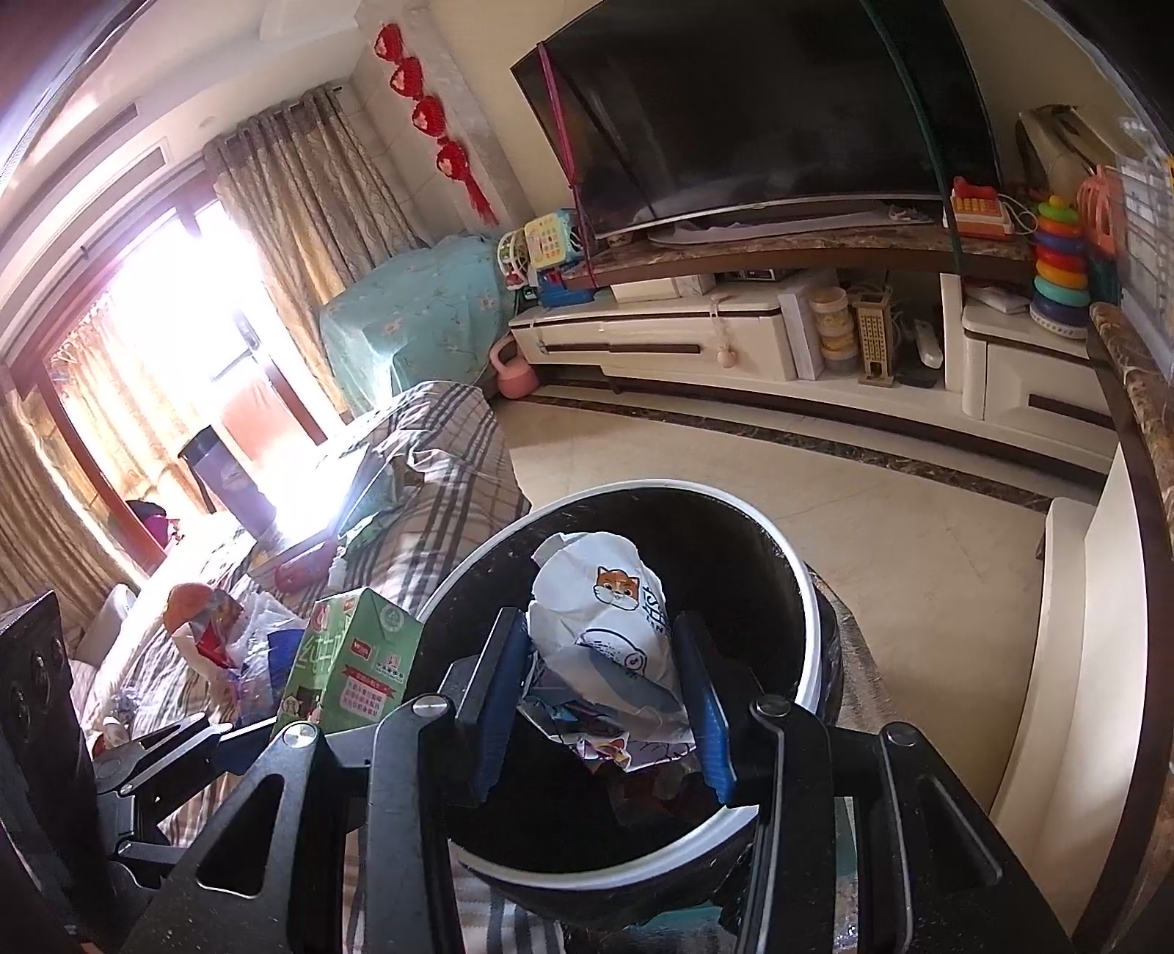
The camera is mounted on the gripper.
The crumpled white wrapper or the bin, which one's closer?
Answer:
crumpled white wrapper
60 mm of clearance, enough for the crumpled white wrapper?
Answer:
Yes
How far is the crumpled white wrapper at pixel (608, 624) to the bin at pixel (799, 579)? Answer in millimetres.
Answer:
89
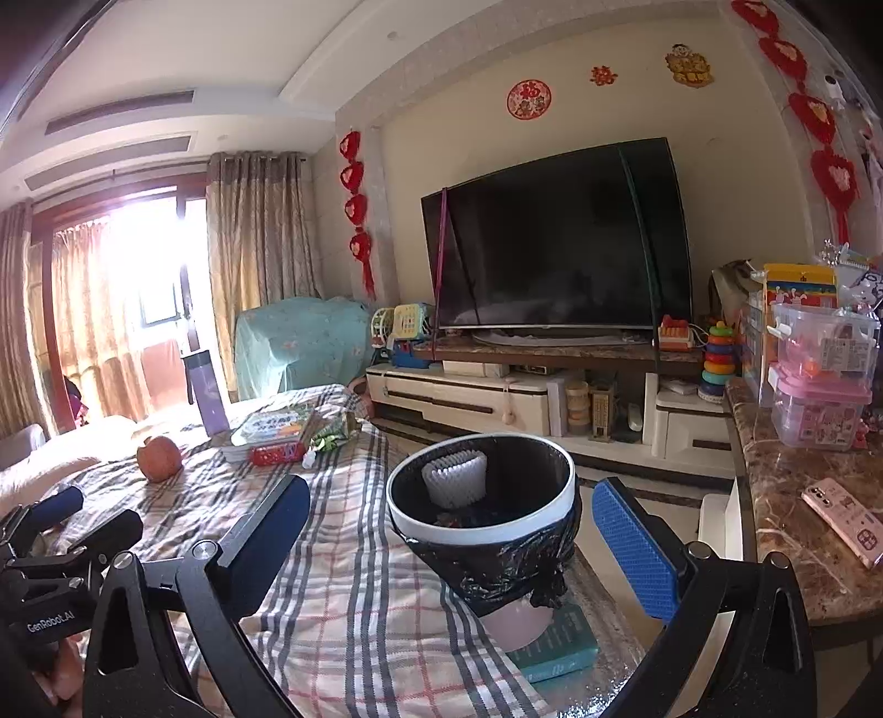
100 mm of clearance, enough for the white ribbed foam sleeve?
Answer:
Yes
How far is the black plastic bag at pixel (486, 514) to the white ribbed foam sleeve at pixel (456, 478)? Answer in millimetres.
Answer:
64
